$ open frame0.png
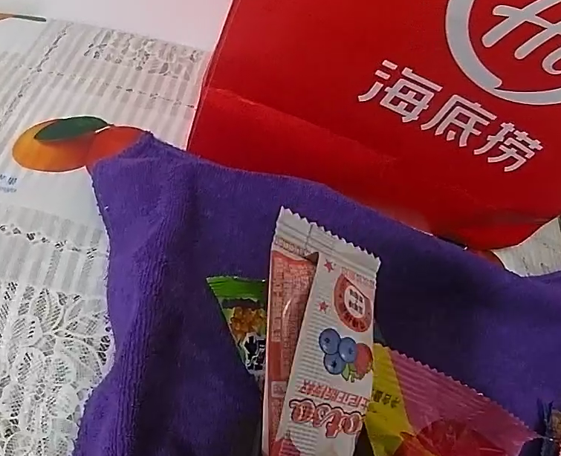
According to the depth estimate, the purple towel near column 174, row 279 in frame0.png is 17 cm from the camera.
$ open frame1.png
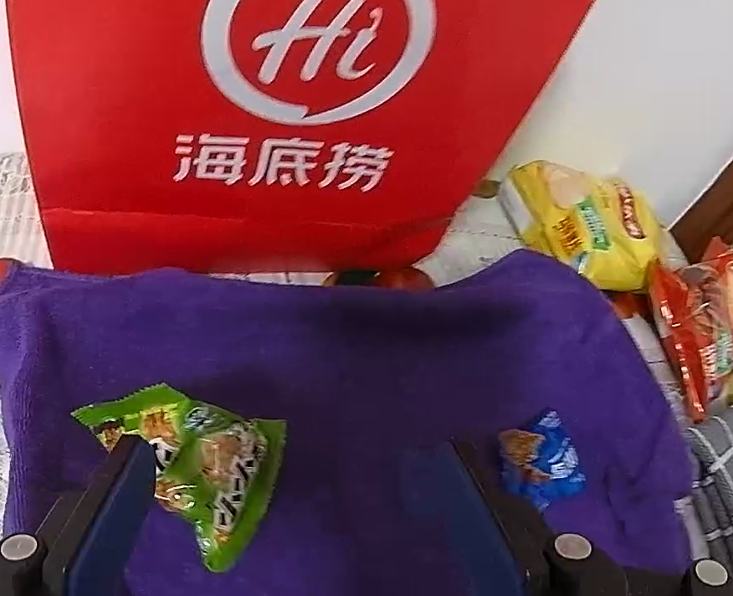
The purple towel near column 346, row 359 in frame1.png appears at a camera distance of 26 cm.
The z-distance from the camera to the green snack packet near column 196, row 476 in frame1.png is 17 cm.
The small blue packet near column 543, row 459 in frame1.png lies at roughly 26 cm from the camera.
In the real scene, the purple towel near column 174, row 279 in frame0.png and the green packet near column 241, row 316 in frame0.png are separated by 3 cm, point to point.
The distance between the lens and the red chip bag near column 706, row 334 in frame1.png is 35 cm.
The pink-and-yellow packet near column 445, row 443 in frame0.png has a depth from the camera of 13 cm.
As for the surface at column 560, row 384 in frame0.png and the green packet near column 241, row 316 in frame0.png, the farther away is the surface at column 560, row 384 in frame0.png.
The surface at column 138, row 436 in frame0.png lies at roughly 13 cm from the camera.
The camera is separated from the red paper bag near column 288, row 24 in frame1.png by 16 cm.
